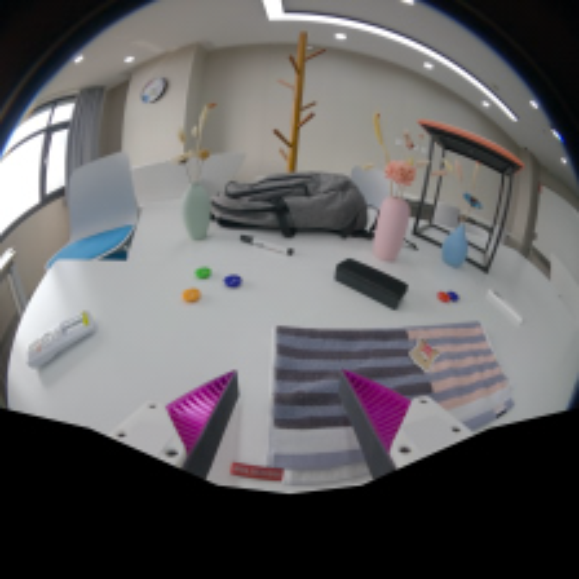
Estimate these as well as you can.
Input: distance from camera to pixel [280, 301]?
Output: About 34.6cm
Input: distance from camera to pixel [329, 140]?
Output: About 215.8cm
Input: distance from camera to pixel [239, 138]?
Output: About 212.2cm
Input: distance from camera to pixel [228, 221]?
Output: About 60.7cm
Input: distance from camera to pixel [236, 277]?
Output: About 37.1cm
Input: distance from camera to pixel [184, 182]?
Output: About 127.7cm
